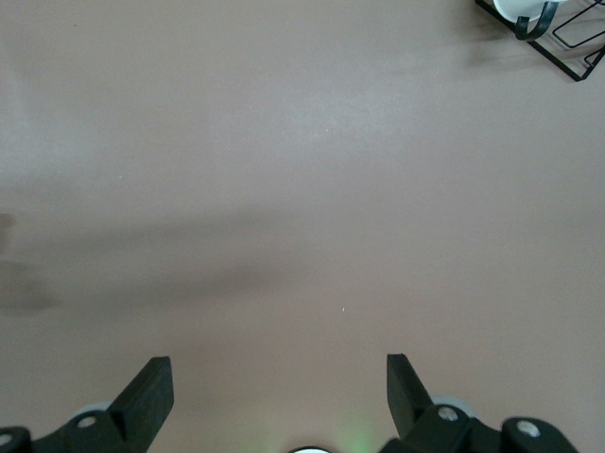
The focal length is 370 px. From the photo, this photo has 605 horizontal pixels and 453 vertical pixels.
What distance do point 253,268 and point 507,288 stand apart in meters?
0.459

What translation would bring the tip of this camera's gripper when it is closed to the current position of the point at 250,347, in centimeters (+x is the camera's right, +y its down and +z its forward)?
(-8.7, 15.8, 49.8)

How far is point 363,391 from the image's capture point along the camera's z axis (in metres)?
0.689

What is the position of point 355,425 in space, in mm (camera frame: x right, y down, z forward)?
(99, 382, 703)

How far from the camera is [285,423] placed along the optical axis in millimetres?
695

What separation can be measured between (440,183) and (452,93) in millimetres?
146

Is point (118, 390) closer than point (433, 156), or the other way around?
point (433, 156)

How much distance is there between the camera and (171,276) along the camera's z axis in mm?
629

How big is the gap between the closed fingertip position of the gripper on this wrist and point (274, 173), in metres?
0.466

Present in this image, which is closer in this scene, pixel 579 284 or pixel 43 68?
pixel 43 68

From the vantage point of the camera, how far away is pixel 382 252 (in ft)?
2.093

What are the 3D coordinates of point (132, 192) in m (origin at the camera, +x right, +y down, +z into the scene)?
(-0.282, -0.059, 0.598)

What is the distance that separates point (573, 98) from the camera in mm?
600

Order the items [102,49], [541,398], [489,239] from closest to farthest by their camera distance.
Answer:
[102,49]
[489,239]
[541,398]

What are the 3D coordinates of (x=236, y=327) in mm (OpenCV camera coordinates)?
(-121, 177, 653)

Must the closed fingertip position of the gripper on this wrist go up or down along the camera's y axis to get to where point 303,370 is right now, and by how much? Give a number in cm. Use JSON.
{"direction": "down", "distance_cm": 20.4}

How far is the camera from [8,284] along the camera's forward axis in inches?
24.32

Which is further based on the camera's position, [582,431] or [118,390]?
[582,431]

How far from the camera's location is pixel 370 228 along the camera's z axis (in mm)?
629

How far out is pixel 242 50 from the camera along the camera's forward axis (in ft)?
1.847

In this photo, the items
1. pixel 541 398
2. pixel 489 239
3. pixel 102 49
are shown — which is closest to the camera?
pixel 102 49

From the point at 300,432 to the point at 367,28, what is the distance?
0.727 meters

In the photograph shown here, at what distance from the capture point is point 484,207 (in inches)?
24.81

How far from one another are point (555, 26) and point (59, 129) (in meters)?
0.799

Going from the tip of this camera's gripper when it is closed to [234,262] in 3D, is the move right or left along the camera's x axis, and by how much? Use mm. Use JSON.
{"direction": "left", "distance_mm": 109}

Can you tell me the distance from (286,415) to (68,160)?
591mm

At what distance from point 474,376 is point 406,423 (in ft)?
2.228
